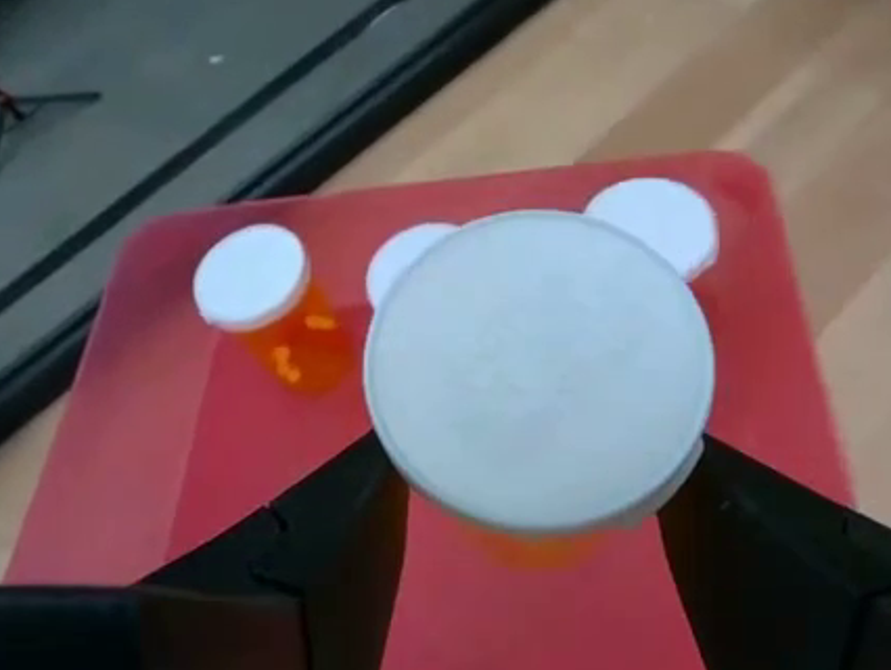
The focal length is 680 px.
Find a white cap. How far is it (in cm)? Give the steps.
Pixel: (540, 365)
Opposite edges: (364, 372), (714, 372)
Span in pixels = 714 - 364 = 350 px
Actual span ~ 4.1 cm
Depth = focal length * actual span / span in pixels = 680 * 4.1 / 350 = 8.0 cm
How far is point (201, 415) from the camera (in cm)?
30.5
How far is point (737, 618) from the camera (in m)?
0.076
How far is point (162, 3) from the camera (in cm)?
203.1
